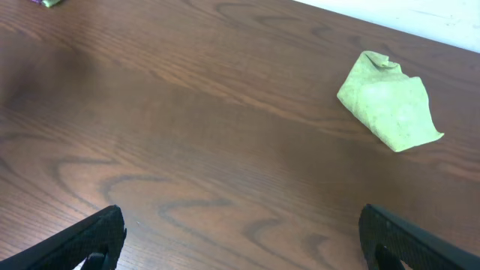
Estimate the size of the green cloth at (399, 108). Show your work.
True size ≈ 21.0 cm
Edges: (353, 66), (434, 140)
Size in pixels = √((434 - 353)² + (140 - 66)²) = 110 px
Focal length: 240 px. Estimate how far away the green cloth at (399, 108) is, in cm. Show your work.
Distance = focal length × true size / size in pixels = 240 × 21.0 / 110 = 45.8 cm
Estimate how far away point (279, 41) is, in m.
0.55
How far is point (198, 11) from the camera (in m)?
0.57
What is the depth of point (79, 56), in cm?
48.9
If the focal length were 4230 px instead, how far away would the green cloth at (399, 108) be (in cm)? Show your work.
Distance = focal length × true size / size in pixels = 4230 × 21.0 / 110 = 807.5 cm
